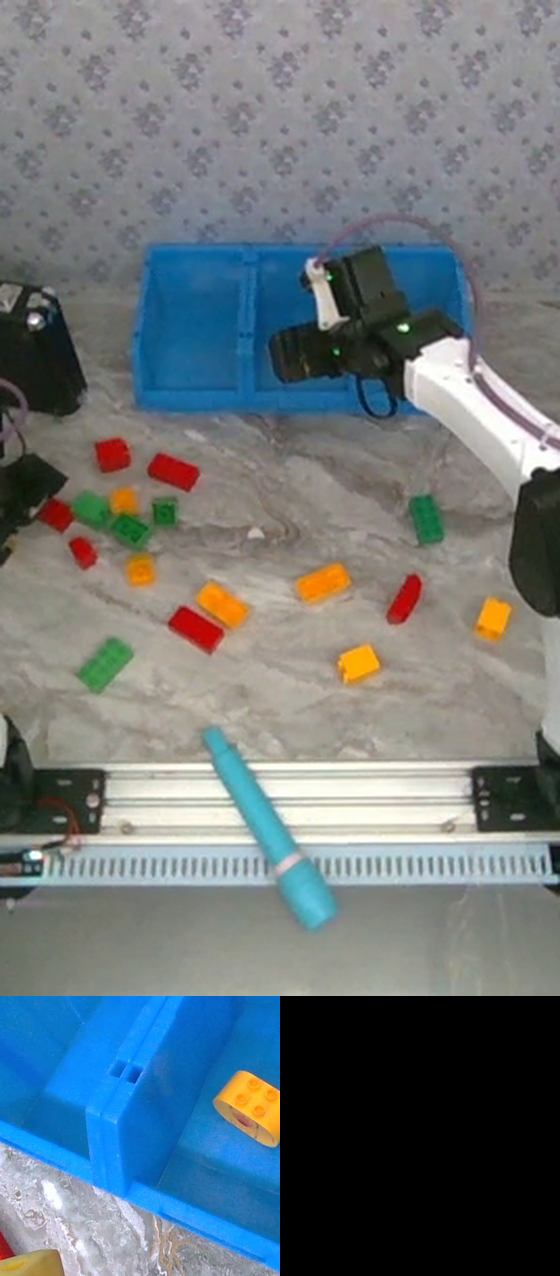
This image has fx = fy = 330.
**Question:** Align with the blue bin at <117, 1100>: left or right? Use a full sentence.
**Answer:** To reach the blue bin at <117, 1100>, the hand has to go left.

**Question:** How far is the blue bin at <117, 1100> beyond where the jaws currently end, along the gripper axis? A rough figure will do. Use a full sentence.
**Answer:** For the fingertips to be even with the blue bin at <117, 1100>, the arm must advance 4 in.

